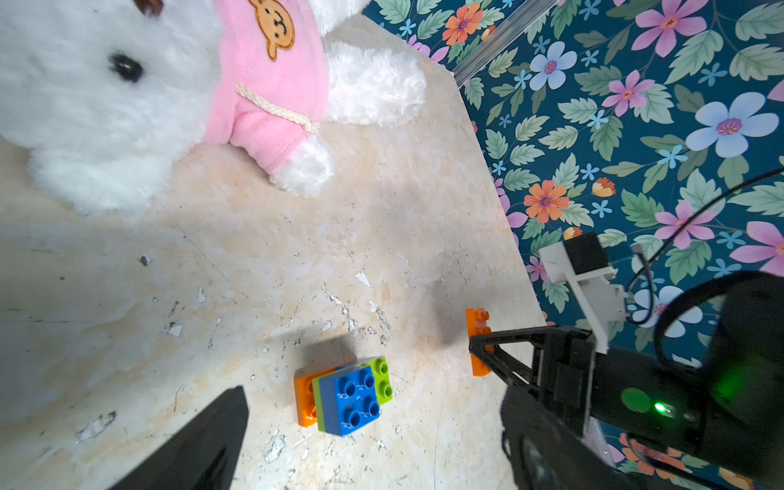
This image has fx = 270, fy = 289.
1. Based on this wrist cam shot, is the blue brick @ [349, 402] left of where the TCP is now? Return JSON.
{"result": true}
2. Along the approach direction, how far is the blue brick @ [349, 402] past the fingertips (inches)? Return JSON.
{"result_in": 2.1}
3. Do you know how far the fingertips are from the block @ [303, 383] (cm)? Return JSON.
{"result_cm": 13.6}
